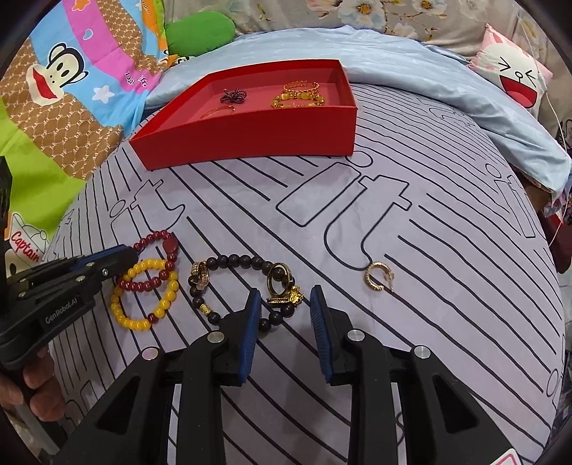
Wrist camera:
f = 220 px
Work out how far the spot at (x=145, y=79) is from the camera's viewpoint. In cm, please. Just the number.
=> 40.2
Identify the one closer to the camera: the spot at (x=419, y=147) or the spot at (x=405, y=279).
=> spot at (x=405, y=279)
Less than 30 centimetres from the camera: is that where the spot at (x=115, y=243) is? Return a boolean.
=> true
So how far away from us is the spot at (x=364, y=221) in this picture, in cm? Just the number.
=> 15.0
